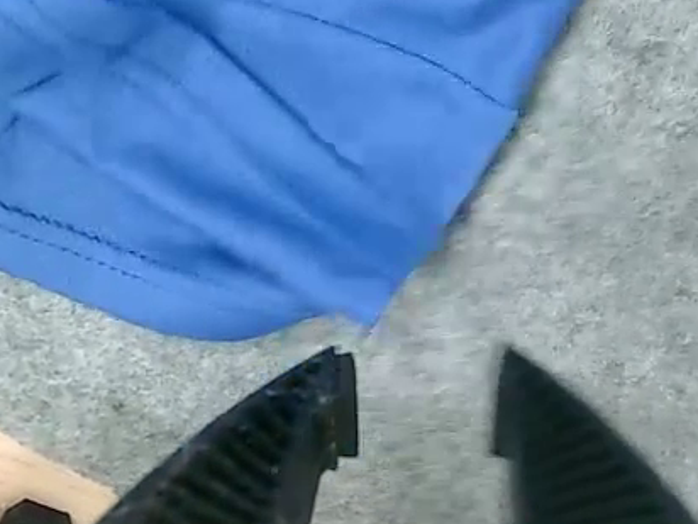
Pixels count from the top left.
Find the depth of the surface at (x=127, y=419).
The distance from the camera to the surface at (x=127, y=419) is 8.2 inches.
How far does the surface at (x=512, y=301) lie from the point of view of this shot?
From the look of it, the surface at (x=512, y=301) is 7.7 inches from the camera.
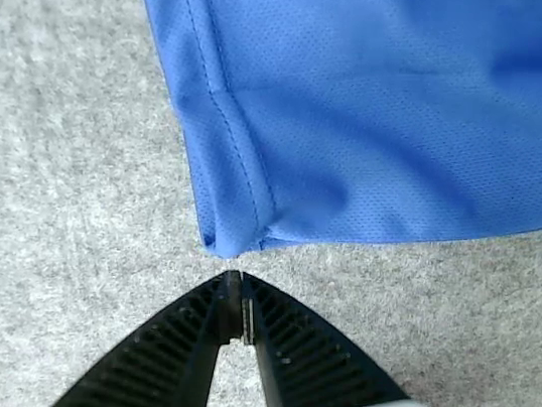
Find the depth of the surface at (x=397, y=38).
The distance from the camera to the surface at (x=397, y=38) is 5.9 inches.
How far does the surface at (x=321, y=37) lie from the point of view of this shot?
From the look of it, the surface at (x=321, y=37) is 5.9 inches from the camera.
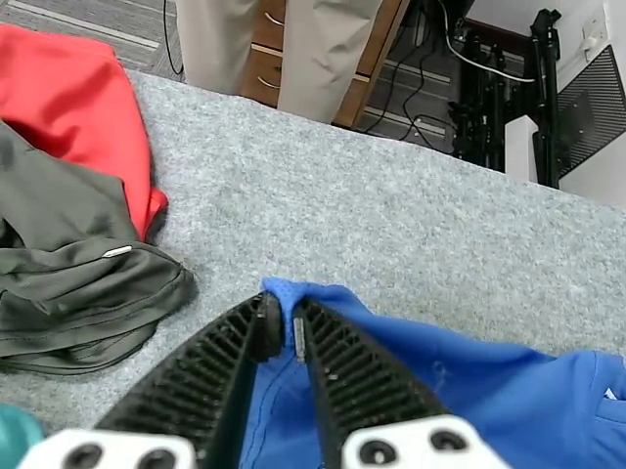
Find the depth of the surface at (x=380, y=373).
The distance from the camera to the surface at (x=380, y=373) is 3.8 inches.
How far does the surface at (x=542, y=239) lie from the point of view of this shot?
From the look of it, the surface at (x=542, y=239) is 16.4 inches from the camera.
